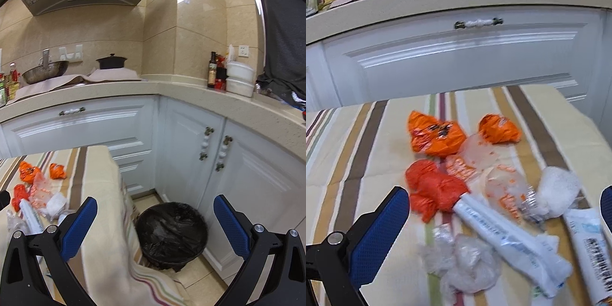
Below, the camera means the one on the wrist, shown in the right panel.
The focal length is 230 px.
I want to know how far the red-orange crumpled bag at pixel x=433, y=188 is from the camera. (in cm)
Approximately 24.6 cm
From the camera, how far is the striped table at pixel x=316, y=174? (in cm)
Approximately 33.7 cm
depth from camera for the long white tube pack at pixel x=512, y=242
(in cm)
Approximately 19.8 cm
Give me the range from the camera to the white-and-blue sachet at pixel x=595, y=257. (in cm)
Approximately 16.8 cm
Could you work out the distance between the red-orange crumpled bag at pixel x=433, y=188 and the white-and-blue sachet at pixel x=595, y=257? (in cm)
Approximately 17.5 cm
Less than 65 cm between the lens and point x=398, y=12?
Yep
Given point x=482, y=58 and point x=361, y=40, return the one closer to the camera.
Point x=361, y=40
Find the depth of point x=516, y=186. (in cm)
Approximately 24.3 cm
